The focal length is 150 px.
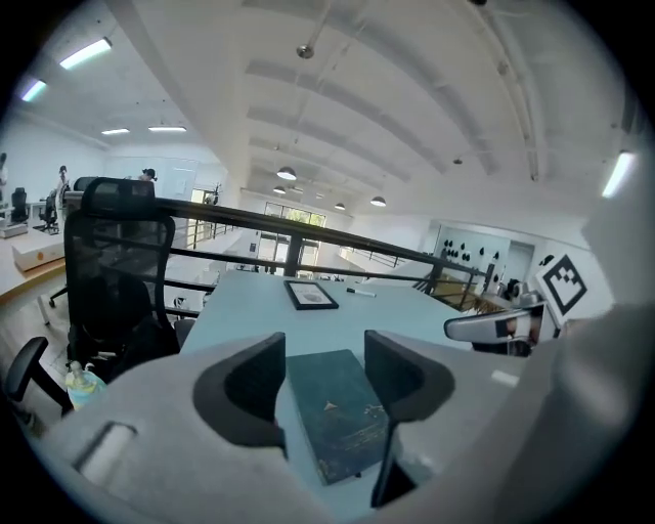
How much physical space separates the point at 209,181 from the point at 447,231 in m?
8.017

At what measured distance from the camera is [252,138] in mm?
3648

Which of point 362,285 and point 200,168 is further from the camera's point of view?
point 200,168

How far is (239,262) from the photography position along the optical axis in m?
0.705

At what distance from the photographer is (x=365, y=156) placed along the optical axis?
154.20 inches

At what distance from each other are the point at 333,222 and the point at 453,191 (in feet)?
15.180

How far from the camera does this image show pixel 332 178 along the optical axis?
5664mm

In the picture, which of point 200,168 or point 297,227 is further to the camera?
point 200,168

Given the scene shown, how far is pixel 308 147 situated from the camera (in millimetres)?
4026

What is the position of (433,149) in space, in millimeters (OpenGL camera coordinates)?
(2636, 2662, -2906)

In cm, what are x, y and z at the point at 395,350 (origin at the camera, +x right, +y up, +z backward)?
(3.9, -5.3, -7.6)

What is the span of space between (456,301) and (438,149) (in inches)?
138.23

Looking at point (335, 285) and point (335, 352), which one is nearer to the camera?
point (335, 352)

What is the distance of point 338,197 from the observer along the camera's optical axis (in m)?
6.519

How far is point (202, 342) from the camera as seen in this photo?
22.8cm

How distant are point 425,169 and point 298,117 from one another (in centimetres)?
381.7

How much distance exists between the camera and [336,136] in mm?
3451
